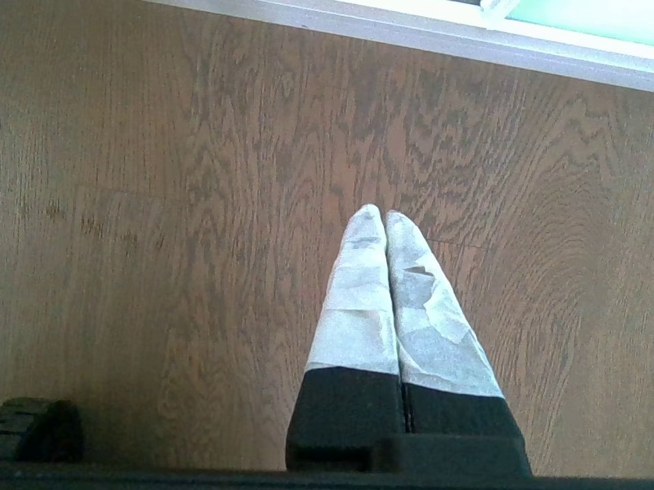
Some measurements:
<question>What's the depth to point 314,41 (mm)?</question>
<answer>496 mm.</answer>
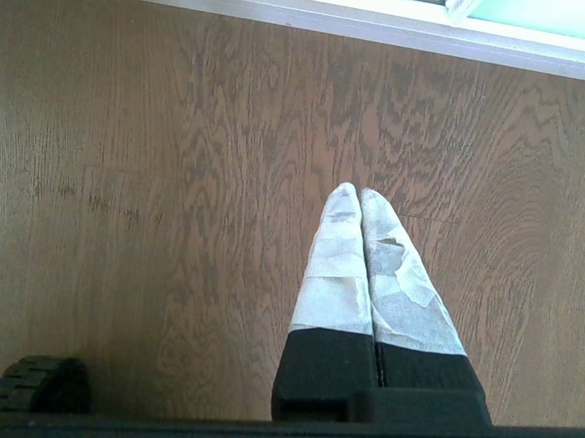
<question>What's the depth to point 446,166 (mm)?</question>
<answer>508 mm.</answer>
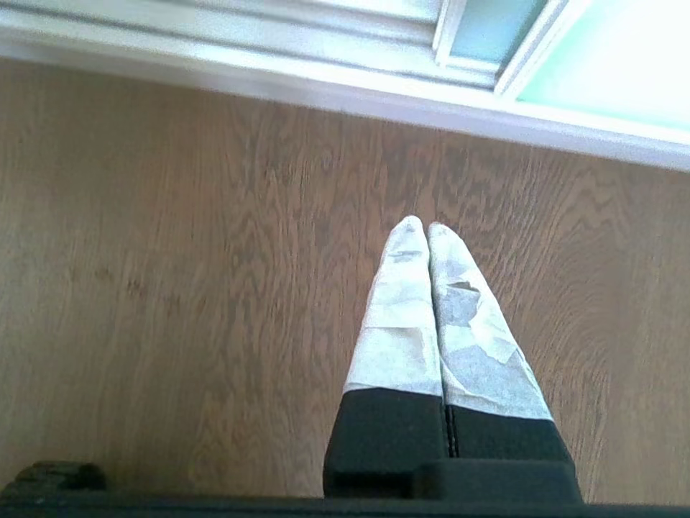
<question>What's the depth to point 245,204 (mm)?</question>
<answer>592 mm.</answer>
